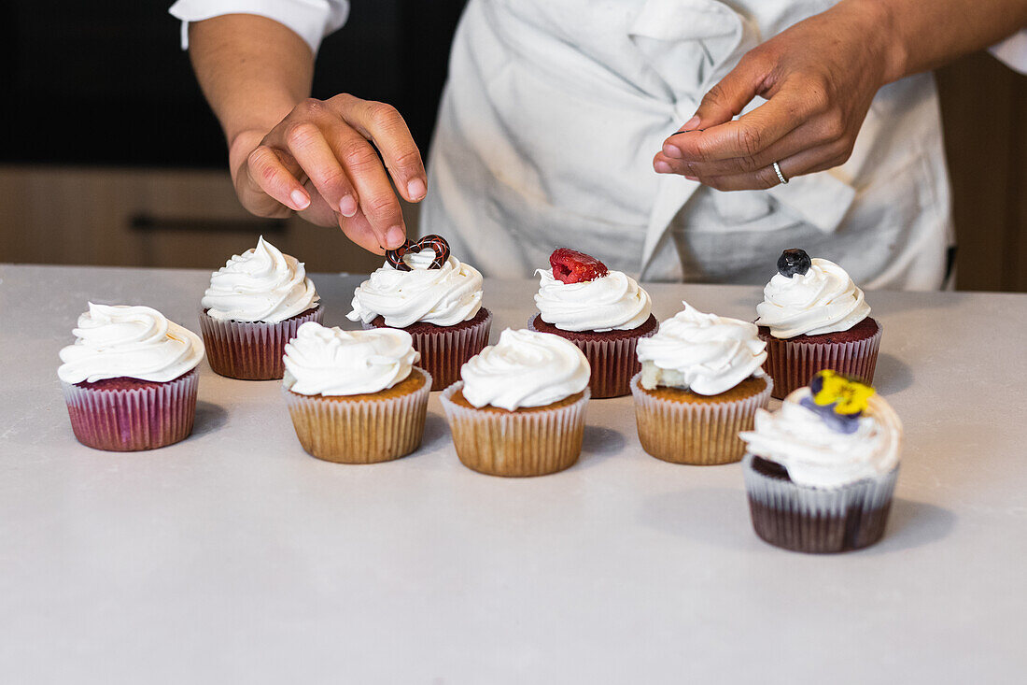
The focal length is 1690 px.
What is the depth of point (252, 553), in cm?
75.4
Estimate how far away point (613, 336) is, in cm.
93.9
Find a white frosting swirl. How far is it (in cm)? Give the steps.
Position in the image: (827, 443)
Edges: (738, 435), (901, 446)
Apparent size = √((901 − 738)² + (446 − 435)²) = 163 px
Physical size ≈ 7.1 cm
Distance = focal length × physical size ÷ apparent size = 1690 × 7.1 ÷ 163 = 73.6 cm
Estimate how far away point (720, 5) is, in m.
1.067
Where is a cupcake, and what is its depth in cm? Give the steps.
Position in the image: (823, 467)
Edges: (793, 549), (854, 380)
Apparent size = √((854 − 793)² + (549 − 380)²) = 180 px
Physical size ≈ 7.8 cm
Distance = focal length × physical size ÷ apparent size = 1690 × 7.8 ÷ 180 = 73.2 cm
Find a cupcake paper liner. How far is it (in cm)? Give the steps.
Position in the image: (818, 511)
Edges: (750, 507), (887, 515)
Apparent size = √((887 − 750)² + (515 − 507)²) = 137 px
Physical size ≈ 6.1 cm
Distance = focal length × physical size ÷ apparent size = 1690 × 6.1 ÷ 137 = 75.2 cm
